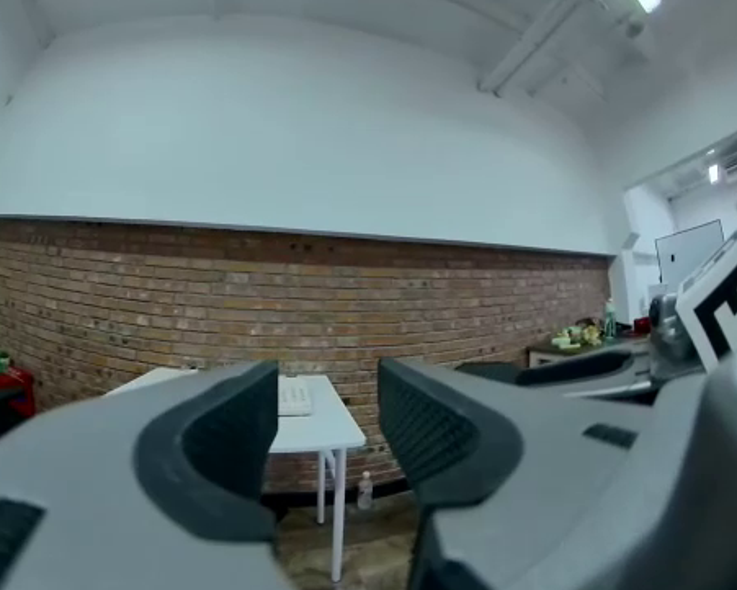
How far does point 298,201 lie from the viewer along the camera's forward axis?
3.331 ft

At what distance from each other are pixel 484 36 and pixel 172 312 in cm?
288.4

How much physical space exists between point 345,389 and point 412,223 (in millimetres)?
881

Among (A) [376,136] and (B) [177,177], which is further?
(A) [376,136]

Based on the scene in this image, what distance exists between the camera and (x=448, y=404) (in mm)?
83

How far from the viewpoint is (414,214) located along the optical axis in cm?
121.0

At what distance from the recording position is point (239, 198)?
926 millimetres

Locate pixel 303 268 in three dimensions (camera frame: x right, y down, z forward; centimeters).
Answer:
(-31.2, -12.1, 115.0)

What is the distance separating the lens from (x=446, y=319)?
1403 mm

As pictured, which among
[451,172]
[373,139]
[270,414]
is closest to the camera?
[270,414]

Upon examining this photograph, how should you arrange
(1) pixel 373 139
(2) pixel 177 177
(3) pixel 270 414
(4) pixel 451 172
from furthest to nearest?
1. (4) pixel 451 172
2. (1) pixel 373 139
3. (2) pixel 177 177
4. (3) pixel 270 414

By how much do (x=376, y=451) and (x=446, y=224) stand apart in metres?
1.243

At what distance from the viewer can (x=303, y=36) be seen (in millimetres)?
1039

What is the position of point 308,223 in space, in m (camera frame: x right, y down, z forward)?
(-0.264, -0.314, 1.028)

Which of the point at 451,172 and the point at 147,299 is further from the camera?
the point at 451,172

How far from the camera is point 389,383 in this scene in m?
0.114

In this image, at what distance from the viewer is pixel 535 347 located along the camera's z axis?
1.597m

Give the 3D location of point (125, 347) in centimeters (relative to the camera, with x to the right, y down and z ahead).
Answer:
(-111.8, 31.2, 85.0)

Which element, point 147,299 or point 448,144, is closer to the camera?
point 147,299

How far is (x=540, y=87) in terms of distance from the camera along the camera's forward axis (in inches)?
67.53

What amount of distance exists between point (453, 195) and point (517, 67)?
1.339 metres

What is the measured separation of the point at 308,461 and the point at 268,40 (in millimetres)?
2457

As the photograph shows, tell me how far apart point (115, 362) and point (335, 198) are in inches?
53.01
